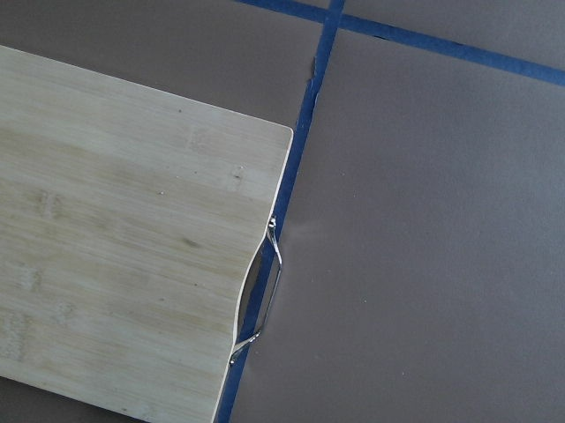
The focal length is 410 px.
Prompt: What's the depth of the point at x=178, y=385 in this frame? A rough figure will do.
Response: 31 cm

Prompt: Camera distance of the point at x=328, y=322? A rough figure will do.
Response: 31 cm

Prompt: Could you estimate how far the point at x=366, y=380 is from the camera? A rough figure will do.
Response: 31 cm

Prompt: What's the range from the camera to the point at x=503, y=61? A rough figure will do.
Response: 29 cm

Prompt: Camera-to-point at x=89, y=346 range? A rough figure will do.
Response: 31 cm

